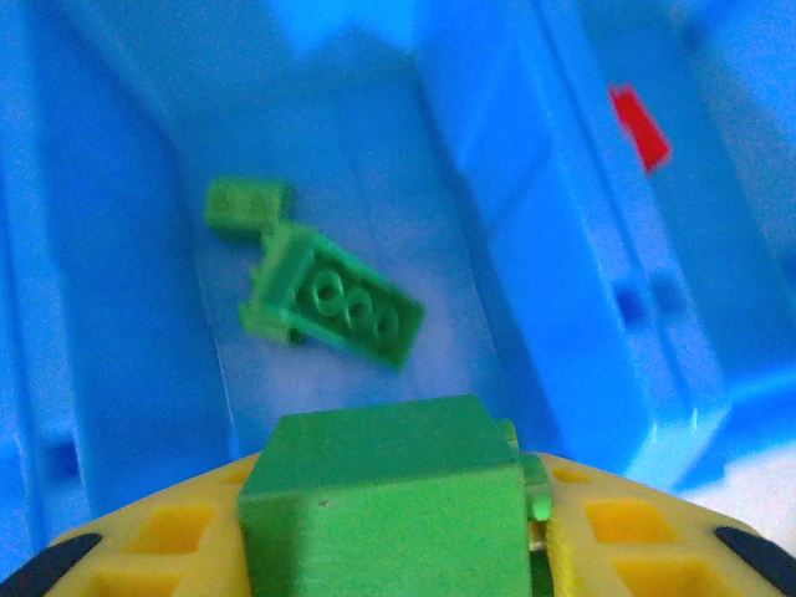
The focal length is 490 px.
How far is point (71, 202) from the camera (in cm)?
13.4
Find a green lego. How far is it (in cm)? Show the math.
Position in the image: (383, 498)
Edge pixels: (240, 496), (525, 496)
Apparent size = 525 - 240 = 285 px
Physical size ≈ 3.8 cm
Distance = focal length · physical size / apparent size = 490 · 3.8 / 285 = 6.5 cm
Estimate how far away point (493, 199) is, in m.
0.189
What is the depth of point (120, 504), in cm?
11.9
